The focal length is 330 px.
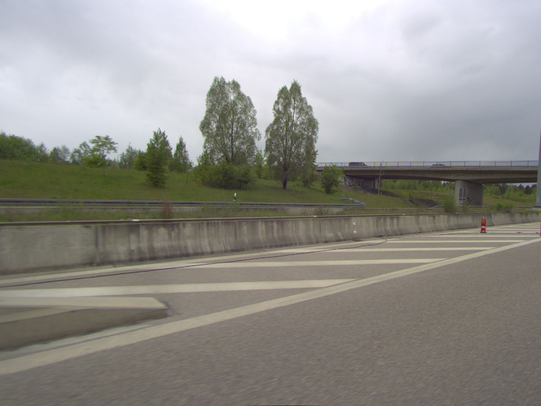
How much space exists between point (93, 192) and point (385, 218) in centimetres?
2284

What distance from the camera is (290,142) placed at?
4422 cm

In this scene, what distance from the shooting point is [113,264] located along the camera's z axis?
24.2 feet

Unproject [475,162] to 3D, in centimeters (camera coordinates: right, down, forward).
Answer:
(3941, -740, 6187)

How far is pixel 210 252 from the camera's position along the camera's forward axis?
8795mm

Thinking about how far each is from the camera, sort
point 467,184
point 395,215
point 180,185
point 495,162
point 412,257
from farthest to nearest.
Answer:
1. point 467,184
2. point 495,162
3. point 180,185
4. point 395,215
5. point 412,257

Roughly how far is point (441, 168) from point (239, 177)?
149 feet

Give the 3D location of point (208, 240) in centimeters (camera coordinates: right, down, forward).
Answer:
(-162, 96, 893)

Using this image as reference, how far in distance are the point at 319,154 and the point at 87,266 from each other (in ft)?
172

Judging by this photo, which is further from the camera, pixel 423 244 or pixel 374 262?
pixel 423 244

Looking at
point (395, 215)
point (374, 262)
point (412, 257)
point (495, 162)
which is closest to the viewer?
point (374, 262)

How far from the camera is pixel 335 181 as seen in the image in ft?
188

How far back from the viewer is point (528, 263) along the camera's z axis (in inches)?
322

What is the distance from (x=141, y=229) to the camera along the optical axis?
788cm

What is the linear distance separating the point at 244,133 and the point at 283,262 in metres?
36.7

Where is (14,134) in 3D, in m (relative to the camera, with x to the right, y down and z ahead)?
(-28.13, -7.19, 38.31)

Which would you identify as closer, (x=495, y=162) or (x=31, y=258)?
(x=31, y=258)

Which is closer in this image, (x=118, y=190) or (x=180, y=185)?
(x=118, y=190)

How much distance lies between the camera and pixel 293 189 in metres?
47.1

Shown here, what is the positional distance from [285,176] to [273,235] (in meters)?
34.9

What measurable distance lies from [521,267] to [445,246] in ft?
12.0

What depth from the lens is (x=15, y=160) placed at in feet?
104

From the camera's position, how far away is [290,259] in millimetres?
8268
